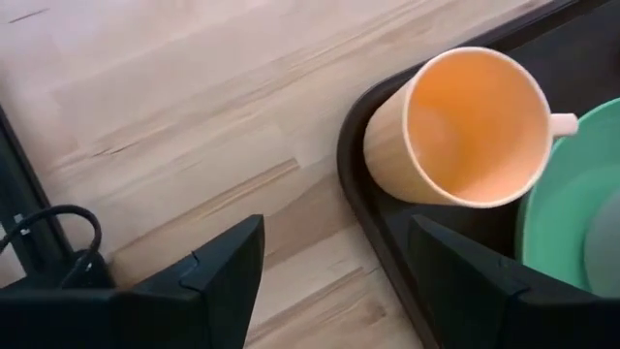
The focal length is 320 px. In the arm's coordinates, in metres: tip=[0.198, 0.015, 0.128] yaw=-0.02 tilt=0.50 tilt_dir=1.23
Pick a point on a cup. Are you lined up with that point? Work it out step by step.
Cup: pixel (463, 129)
Where the gripper would land: (296, 224)
Offset right in the picture: about 0.120 m
Offset up in the picture: about 0.069 m
Picture right, in the arm's axes = (cos(yaw), sin(yaw)) = (cos(-0.02), sin(-0.02)) = (1.000, -0.020)
Picture up, in the arm's axes = (-sin(yaw), cos(yaw)) = (0.020, 1.000)
Move = offset right * picture right + offset up * picture up = 0.120 * (1.000, -0.020) + 0.069 * (0.020, 1.000) = (0.121, 0.067) m
New position = tip + move = (0.198, 0.015) + (0.121, 0.067) = (0.319, 0.082) m
Distance to move = sqrt(0.121^2 + 0.067^2) = 0.138 m
Lined up (within 0.02 m)? 0.138 >= 0.02, so no
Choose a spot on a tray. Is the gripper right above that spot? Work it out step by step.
Tray: pixel (560, 40)
Where the gripper would land: (296, 224)
Offset right in the picture: about 0.234 m
Offset up in the picture: about 0.163 m
Picture right, in the arm's axes = (cos(yaw), sin(yaw)) = (cos(-0.02), sin(-0.02)) = (1.000, -0.020)
Picture up, in the arm's axes = (-sin(yaw), cos(yaw)) = (0.020, 1.000)
Move = offset right * picture right + offset up * picture up = 0.234 * (1.000, -0.020) + 0.163 * (0.020, 1.000) = (0.237, 0.158) m
New position = tip + move = (0.198, 0.015) + (0.237, 0.158) = (0.435, 0.173) m
Distance to move = sqrt(0.237^2 + 0.158^2) = 0.285 m
Lined up (within 0.02 m)? 0.285 >= 0.02, so no
